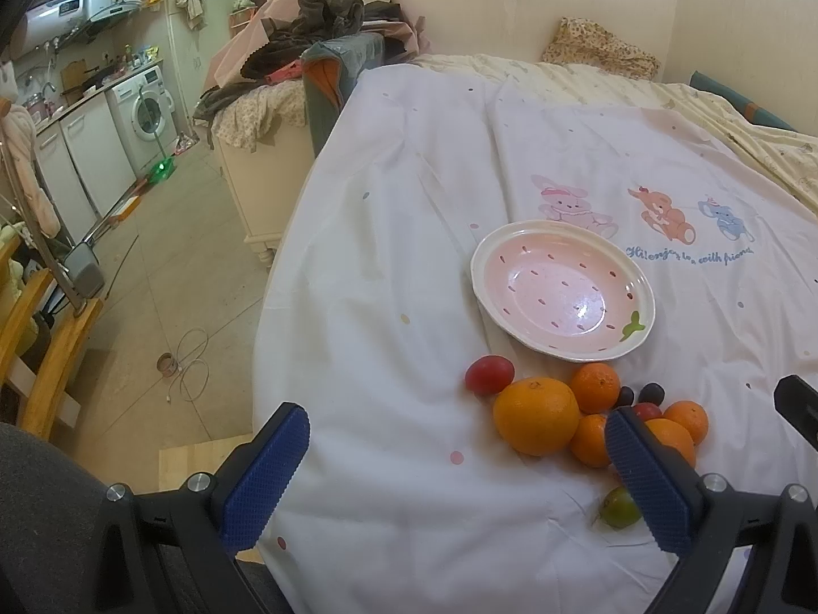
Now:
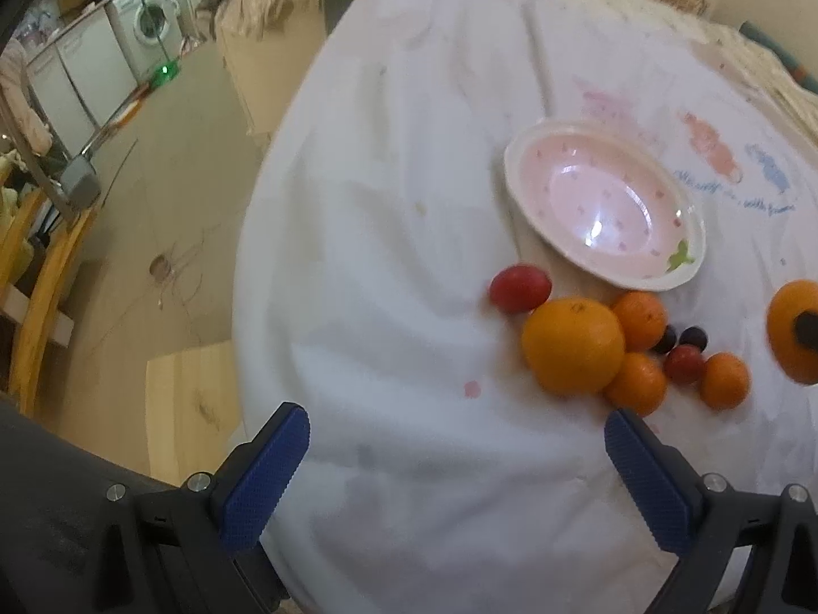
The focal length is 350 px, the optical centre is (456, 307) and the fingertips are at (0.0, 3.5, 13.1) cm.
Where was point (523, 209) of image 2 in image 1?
[489, 309]
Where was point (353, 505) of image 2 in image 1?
[362, 552]
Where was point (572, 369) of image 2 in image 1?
[534, 433]
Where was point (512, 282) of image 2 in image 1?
[482, 371]
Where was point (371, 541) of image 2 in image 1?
[380, 580]
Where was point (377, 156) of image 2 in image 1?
[366, 274]
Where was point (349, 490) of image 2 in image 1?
[359, 540]
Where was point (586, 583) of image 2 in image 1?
[573, 606]
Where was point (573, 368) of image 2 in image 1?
[534, 432]
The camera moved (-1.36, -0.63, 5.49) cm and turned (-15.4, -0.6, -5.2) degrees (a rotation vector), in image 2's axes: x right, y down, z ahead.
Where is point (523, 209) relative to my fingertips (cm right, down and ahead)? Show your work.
Same point in image 1: (489, 309)
Lens distortion: too large to triangulate
Estimated depth ≈ 24.0 cm
Right of the camera ≈ 4.8 cm
Down from the camera ≈ -7.0 cm
From the fingertips = (right, down, depth) − fingertips = (4.8, -7.0, 24.0) − (0.0, 3.5, 13.1) = (4.8, -10.5, 10.9) cm
Between the fingers? no
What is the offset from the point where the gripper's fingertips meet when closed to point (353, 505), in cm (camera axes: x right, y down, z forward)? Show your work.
Same point in image 1: (362, 552)
Lens distortion: too large to triangulate
Estimated depth ≈ 15.7 cm
Right of the camera ≈ -5.4 cm
Down from the camera ≈ 10.4 cm
From the fingertips = (right, down, depth) − fingertips = (-5.4, 10.4, 15.7) − (0.0, 3.5, 13.1) = (-5.4, 6.9, 2.6) cm
Between the fingers? no
